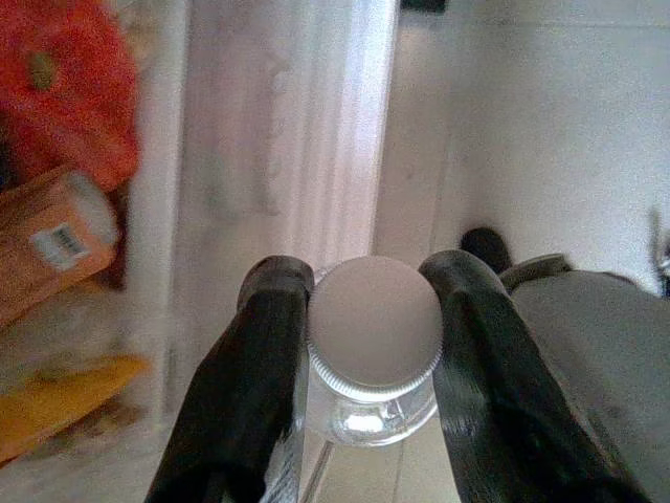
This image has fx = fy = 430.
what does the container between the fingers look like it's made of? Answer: It looks like clear plastic or glass.
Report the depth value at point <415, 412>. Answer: 8.9cm.
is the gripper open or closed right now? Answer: It's closed on an object, with the fingers held apart by it.
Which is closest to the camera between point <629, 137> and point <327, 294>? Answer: Point <327, 294>.
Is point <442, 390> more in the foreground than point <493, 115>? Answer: Yep.
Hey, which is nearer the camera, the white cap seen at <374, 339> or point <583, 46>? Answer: The white cap seen at <374, 339>.
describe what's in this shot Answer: A gripper with two black fingers is holding a clear container by its round, ribbed lid above a light tiled floor, with a blurry storage area of colourful items on the left.
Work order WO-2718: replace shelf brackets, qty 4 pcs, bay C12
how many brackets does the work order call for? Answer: 4 pcs
